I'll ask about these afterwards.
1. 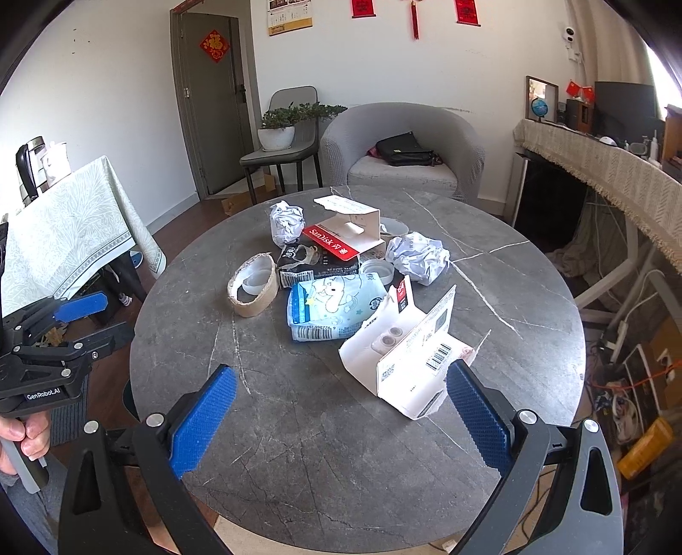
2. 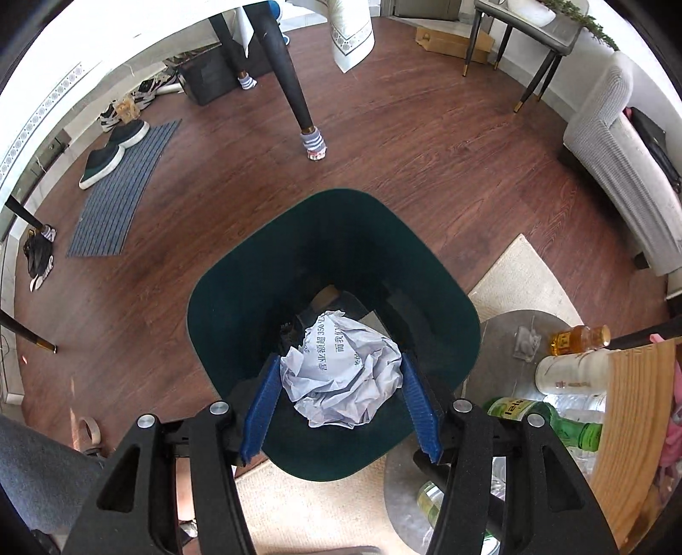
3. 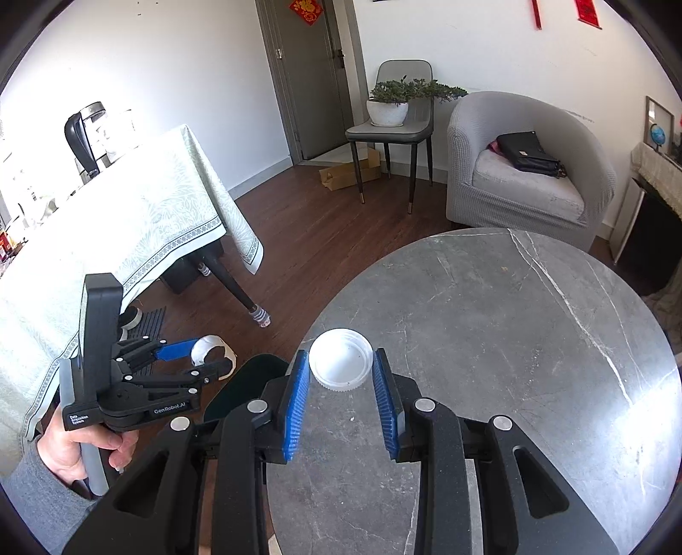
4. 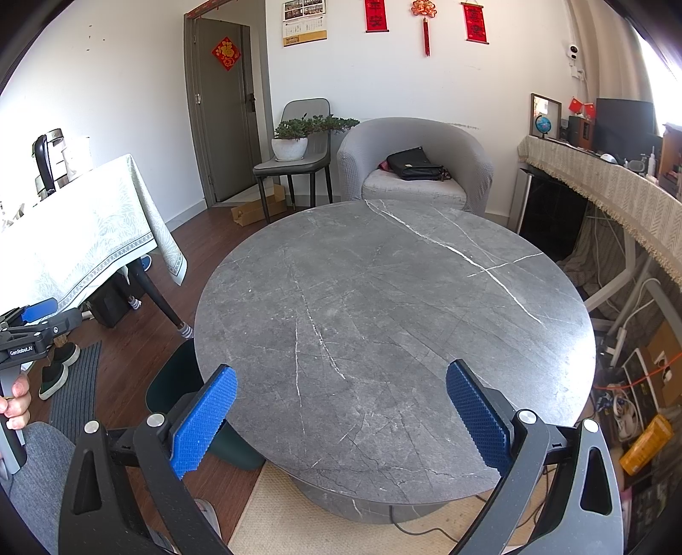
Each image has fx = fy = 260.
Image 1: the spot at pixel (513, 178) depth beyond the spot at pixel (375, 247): 970 mm.
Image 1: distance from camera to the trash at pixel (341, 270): 222 mm.
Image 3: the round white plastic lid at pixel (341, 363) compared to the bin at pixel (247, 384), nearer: The round white plastic lid.
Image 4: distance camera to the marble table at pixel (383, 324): 231 mm.
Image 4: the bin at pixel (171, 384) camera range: 483 mm.
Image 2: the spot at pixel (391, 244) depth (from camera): 272 mm.
